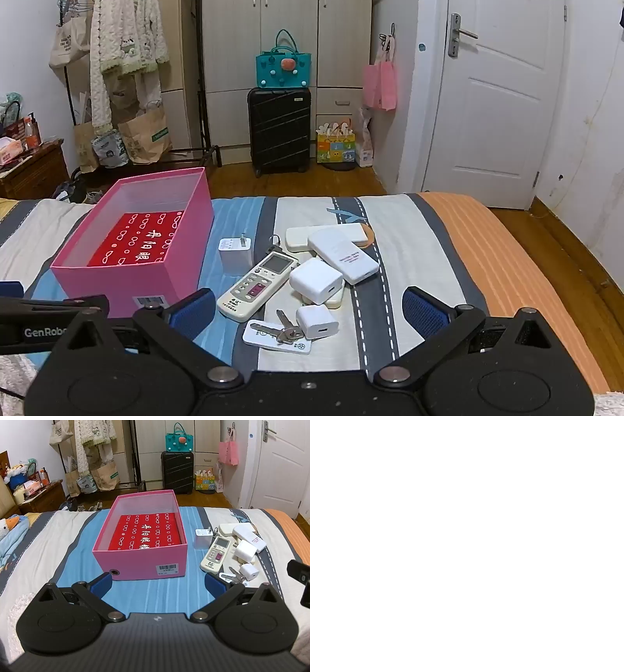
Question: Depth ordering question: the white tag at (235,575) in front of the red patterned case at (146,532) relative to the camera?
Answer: Yep

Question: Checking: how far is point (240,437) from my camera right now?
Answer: 94.4cm

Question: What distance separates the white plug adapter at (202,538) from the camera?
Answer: 38.0cm

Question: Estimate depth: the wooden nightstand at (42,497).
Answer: 84.6cm

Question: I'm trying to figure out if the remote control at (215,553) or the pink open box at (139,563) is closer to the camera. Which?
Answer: The pink open box

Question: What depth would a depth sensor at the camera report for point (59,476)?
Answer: 134.6cm

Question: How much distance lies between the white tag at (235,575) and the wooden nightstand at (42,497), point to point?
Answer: 129.1cm

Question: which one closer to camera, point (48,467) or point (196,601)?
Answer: Point (196,601)

